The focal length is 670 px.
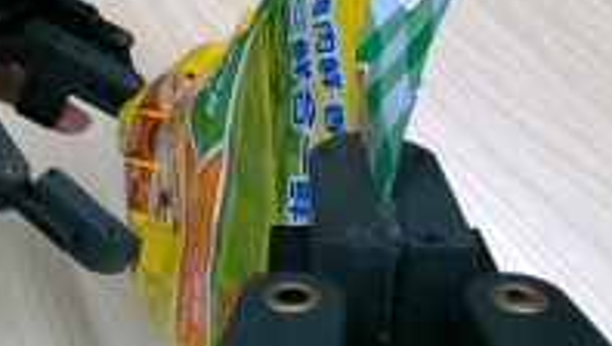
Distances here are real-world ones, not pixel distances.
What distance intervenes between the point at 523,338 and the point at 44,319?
314mm

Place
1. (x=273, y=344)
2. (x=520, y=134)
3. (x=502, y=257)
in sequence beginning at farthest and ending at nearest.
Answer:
(x=520, y=134) > (x=502, y=257) > (x=273, y=344)

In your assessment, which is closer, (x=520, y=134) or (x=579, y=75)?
(x=520, y=134)

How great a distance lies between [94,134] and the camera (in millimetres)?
403

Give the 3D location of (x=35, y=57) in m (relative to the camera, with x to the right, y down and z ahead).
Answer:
(-0.102, -0.044, 0.252)

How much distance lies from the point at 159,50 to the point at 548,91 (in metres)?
0.257

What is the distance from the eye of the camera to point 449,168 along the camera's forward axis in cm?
39.4

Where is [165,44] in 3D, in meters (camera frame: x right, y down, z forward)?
(-0.094, -0.086, 0.449)

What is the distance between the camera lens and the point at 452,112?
1.377 feet

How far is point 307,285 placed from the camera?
0.241ft

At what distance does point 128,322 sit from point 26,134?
14.2cm

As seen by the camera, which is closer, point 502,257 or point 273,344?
point 273,344

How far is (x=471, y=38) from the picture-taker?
45.9 centimetres

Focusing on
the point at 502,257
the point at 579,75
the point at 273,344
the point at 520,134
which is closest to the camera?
the point at 273,344

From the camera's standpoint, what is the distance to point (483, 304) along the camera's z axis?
0.232ft

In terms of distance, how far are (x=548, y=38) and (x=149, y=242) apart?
343 mm

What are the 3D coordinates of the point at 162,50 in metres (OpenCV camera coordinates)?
(-0.095, -0.081, 0.445)

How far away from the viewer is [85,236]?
0.221 meters

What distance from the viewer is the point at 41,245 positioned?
0.358m

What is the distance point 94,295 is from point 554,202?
0.256 m

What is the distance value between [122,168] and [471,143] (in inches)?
8.17

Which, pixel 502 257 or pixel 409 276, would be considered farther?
pixel 502 257

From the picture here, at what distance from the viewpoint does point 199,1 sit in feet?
1.556
